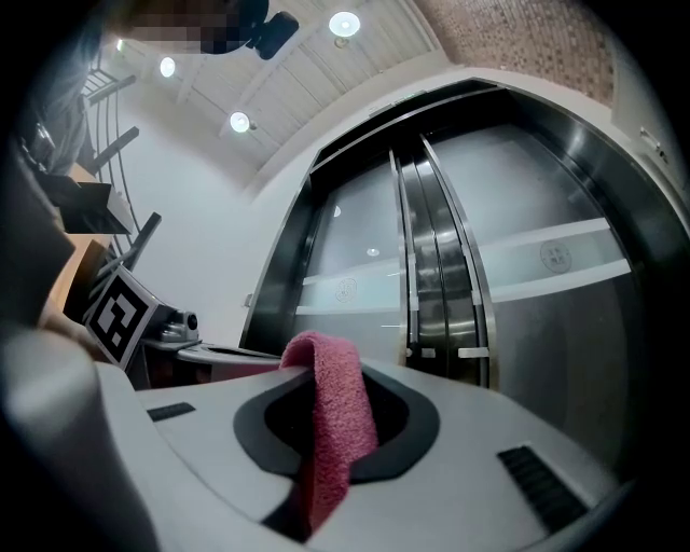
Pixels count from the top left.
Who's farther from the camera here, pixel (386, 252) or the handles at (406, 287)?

pixel (386, 252)

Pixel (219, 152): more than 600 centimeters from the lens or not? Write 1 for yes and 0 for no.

0

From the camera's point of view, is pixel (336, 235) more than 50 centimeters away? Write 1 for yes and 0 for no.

1

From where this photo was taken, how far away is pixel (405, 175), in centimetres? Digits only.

87.7

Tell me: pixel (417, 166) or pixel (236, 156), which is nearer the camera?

pixel (417, 166)

